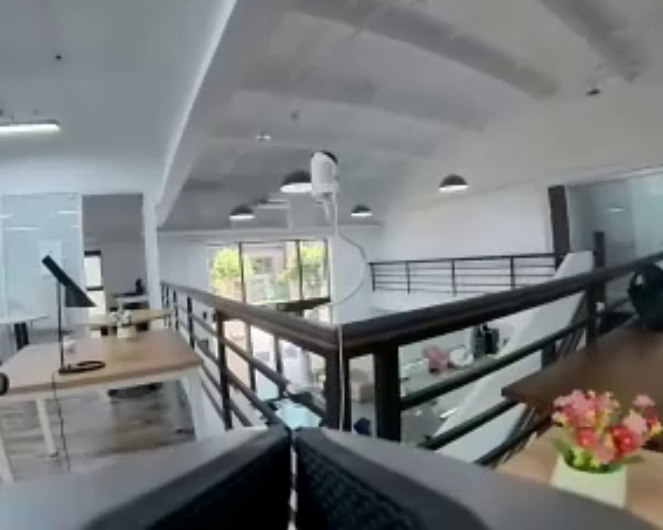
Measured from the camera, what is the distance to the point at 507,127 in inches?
244.72

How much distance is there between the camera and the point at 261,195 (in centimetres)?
744.4

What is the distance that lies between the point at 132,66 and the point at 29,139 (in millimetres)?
1947

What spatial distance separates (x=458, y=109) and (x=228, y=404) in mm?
6086

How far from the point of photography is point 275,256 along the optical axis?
7190 millimetres

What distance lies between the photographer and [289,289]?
733.8cm

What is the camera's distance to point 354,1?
306.9 cm

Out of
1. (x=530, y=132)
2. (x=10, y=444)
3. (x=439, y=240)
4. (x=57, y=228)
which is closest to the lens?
(x=10, y=444)

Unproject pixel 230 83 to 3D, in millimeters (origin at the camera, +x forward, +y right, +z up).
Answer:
(1689, -516, 958)

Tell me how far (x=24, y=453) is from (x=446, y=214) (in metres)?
7.671

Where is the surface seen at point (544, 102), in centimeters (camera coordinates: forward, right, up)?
(557.0, 384.0, 286.1)

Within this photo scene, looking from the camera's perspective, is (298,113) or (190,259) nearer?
(298,113)

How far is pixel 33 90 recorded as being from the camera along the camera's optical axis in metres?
3.393

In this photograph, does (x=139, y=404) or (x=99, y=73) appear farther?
(x=99, y=73)

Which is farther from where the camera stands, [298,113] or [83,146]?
[298,113]

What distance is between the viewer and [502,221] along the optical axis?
21.820 ft

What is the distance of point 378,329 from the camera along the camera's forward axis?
2.830ft

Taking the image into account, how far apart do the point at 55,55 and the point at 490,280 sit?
7834mm

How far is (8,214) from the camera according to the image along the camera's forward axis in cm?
365.1

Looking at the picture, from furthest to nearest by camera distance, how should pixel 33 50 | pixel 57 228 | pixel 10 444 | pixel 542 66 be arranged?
pixel 542 66
pixel 57 228
pixel 33 50
pixel 10 444

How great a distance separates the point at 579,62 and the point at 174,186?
5.735 meters

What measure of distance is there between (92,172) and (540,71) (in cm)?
672.5

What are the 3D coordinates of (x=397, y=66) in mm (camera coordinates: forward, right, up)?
(4418, 922, 2664)
